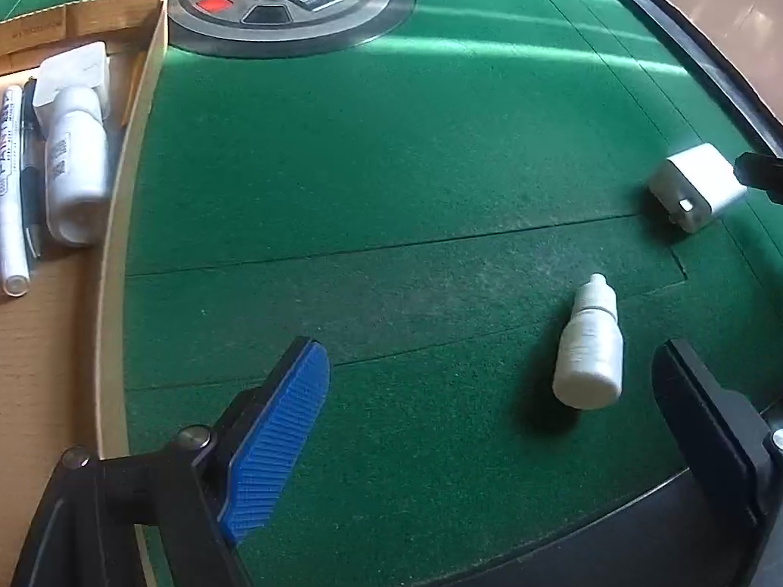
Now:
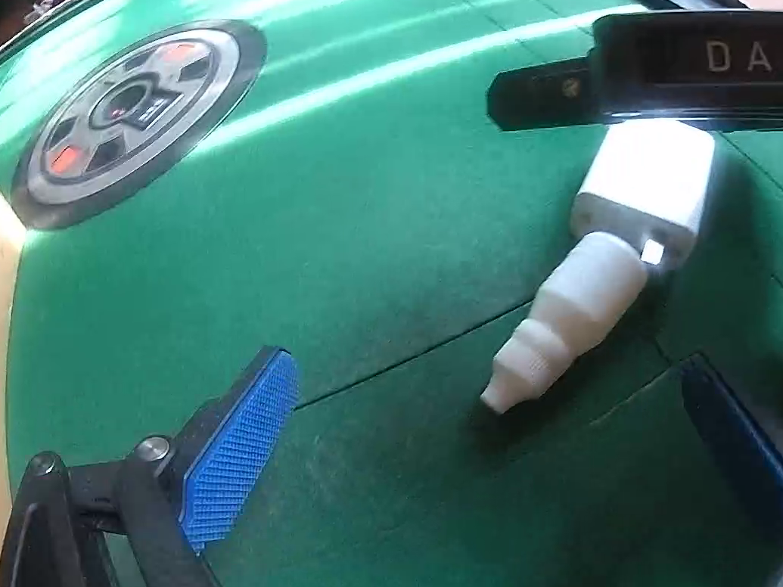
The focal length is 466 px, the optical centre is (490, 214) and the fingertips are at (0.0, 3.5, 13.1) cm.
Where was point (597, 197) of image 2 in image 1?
[671, 167]
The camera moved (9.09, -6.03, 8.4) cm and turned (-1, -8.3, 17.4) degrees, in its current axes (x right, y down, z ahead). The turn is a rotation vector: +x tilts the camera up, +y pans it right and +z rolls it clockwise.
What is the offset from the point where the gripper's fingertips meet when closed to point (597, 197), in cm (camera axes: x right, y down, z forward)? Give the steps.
Same point in image 1: (671, 167)
Lens distortion: too large to triangulate
Depth ≈ 16.1 cm
Right of the camera = (x - centre x) * depth / focal length = (597 - 490) * 16.1 / 466 = 3.7 cm
Down from the camera = (y - centre y) * depth / focal length = (197 - 214) * 16.1 / 466 = -0.6 cm
From the fingertips = (right, down, depth) - fingertips = (3.7, -0.6, 16.1) - (0.0, 3.5, 13.1) = (3.7, -4.1, 3.0) cm
Would the fingertips close on that exact spot? no
